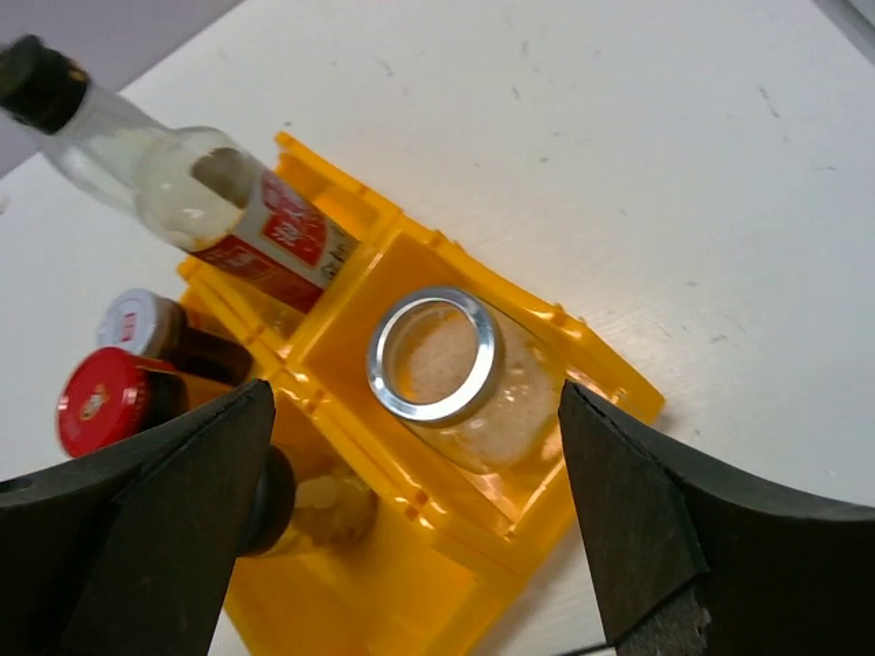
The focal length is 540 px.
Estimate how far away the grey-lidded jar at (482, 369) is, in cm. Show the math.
True span: about 7.6 cm
Opposite edges: (429, 445), (516, 322)
Span in the image = sqrt((516 - 429)^2 + (445 - 322)^2) = 151 px
Depth = focal length * true span / span in the image = 540 * 7.6 / 151 = 27.2 cm
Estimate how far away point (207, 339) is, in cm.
40.2
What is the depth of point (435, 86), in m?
0.447
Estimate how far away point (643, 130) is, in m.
0.360
